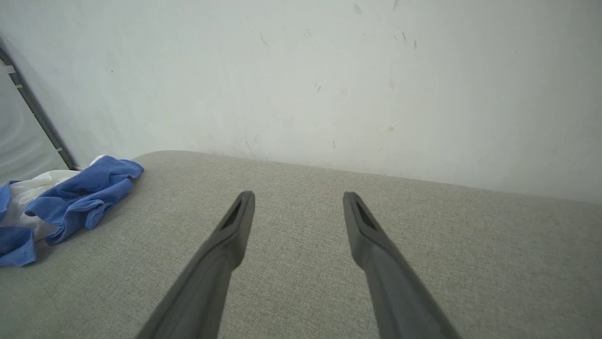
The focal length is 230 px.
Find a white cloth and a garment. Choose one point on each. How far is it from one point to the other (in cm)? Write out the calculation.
White cloth: pixel (43, 181), depth: about 39.5 cm
Garment: pixel (74, 204), depth: about 31.9 cm
Difference across the image: about 14.1 cm
Depth difference = 39.5 - 31.9 = 7.6 cm
Distance = sqrt(difference across the image^2 + depth difference^2) = sqrt(14.1^2 + 7.6^2) = 16.0 cm
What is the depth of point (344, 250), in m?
0.25
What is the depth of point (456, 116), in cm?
40.8
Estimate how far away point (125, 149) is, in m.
1.02
